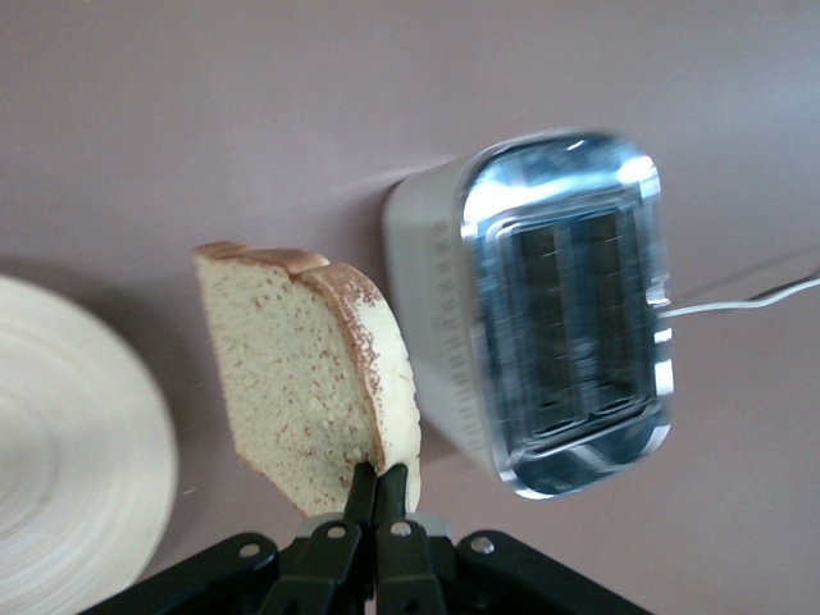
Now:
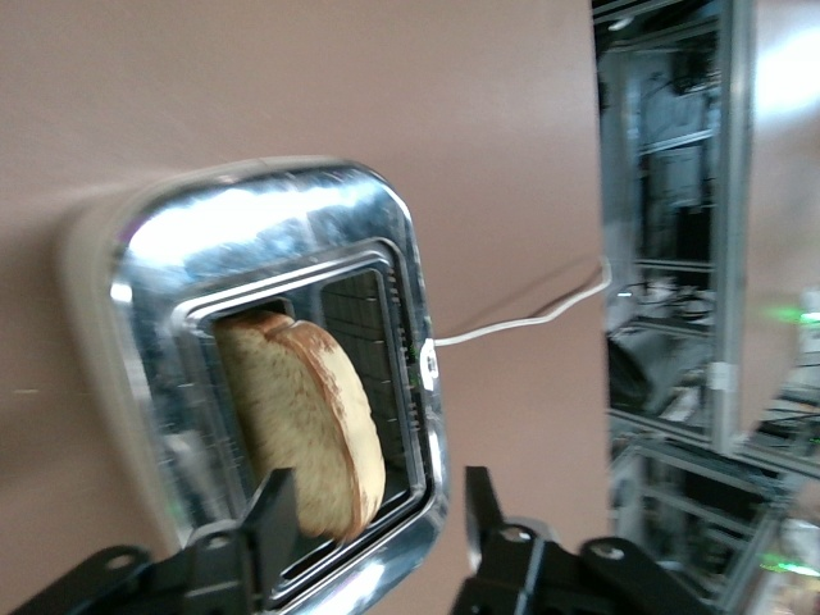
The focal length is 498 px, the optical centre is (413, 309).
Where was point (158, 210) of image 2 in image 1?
[493, 159]
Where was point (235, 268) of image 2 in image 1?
[531, 201]
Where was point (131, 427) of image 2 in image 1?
[456, 302]
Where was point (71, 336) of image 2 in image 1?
[381, 271]
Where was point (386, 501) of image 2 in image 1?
[612, 401]
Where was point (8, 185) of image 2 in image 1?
[358, 167]
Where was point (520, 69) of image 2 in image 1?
[745, 59]
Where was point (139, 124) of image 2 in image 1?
[432, 125]
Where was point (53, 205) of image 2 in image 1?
[379, 181]
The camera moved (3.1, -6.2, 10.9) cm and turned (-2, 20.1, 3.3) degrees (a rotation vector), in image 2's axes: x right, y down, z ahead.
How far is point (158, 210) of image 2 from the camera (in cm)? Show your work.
Match in image 1: (493, 159)
Lens distortion: small
With the camera's turn undone = (493, 159) rotated by (2, -20.1, -3.3) degrees = (307, 139)
Disparity in x = 307 − 158 = 149 px
Pixels from centre = 307 − 413 = -106 px
Depth = (focal length × move right − pixels from centre × move ahead) / disparity = (498 × 3.1 − (-106) × 10.9) / 149 = (1543.8 − (-1155.4)) / 149 = 2699.2 / 149 = 18.1 cm
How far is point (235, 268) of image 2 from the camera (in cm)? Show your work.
Match in image 1: (531, 201)
Lens distortion: small
With the camera's turn undone = (531, 201) rotated by (2, -20.1, -3.3) degrees = (347, 183)
Disparity in x = 347 − 235 = 112 px
Pixels from centre = 347 − 413 = -66 px
Depth = (focal length × move right − pixels from centre × move ahead) / disparity = (498 × 3.1 − (-66) × 10.9) / 112 = (1543.8 − (-719.4)) / 112 = 2263.2 / 112 = 20.2 cm
